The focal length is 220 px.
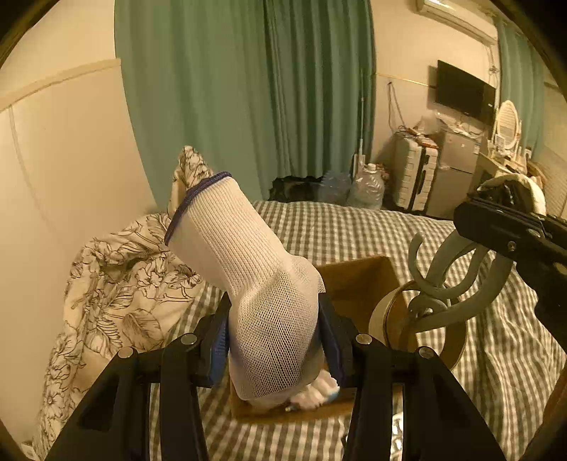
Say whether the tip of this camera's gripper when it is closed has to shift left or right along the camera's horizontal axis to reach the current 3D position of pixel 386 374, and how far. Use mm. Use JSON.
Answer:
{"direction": "right", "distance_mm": 37}

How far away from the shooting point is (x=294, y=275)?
10.6 cm

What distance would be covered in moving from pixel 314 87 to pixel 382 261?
1.931 m

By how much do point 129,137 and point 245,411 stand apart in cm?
65.6

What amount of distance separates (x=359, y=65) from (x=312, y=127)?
80.5 cm

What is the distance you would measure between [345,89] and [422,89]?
0.737m

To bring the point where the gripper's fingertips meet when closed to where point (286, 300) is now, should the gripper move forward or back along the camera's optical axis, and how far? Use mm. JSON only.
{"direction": "back", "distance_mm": 37}

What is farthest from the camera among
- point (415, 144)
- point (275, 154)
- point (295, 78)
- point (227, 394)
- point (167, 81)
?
point (275, 154)

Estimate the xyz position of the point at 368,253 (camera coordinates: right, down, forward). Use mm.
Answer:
(195, 22, 427)

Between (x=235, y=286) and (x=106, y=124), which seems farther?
(x=106, y=124)

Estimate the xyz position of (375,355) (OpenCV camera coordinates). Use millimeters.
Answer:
(37, 41, 66)

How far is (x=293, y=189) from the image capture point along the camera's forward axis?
2010 millimetres

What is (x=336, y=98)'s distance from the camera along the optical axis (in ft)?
5.251

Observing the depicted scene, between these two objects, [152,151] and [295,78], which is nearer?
[152,151]

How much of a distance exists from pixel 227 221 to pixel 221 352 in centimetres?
6.4

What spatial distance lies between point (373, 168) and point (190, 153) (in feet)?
4.470

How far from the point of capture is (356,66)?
1.367m

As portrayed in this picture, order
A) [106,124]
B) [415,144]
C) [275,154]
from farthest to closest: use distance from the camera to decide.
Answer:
[275,154], [415,144], [106,124]

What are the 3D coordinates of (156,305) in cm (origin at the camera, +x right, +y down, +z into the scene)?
(-19.5, 10.4, 31.3)

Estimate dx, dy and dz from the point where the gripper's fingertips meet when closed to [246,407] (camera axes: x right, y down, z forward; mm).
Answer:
(-32, 155, 67)

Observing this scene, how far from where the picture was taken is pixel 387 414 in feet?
0.131

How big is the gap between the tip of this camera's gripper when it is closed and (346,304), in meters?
0.259

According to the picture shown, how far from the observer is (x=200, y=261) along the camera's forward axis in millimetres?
115

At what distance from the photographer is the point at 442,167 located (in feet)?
4.269

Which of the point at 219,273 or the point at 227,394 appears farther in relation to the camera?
the point at 227,394

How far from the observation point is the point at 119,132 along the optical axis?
40.9 centimetres

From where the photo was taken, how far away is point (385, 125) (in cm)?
160.1
